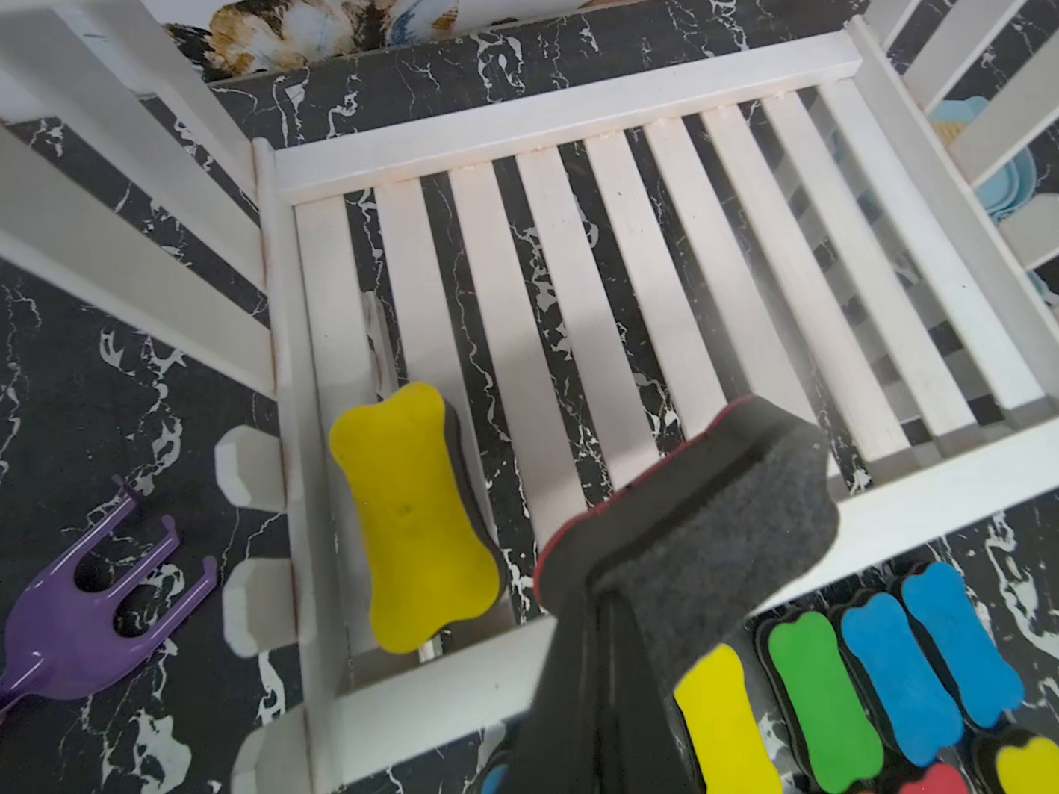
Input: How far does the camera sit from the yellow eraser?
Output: about 0.15 m
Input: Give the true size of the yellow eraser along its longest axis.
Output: about 0.07 m
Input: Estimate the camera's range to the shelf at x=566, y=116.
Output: about 0.22 m
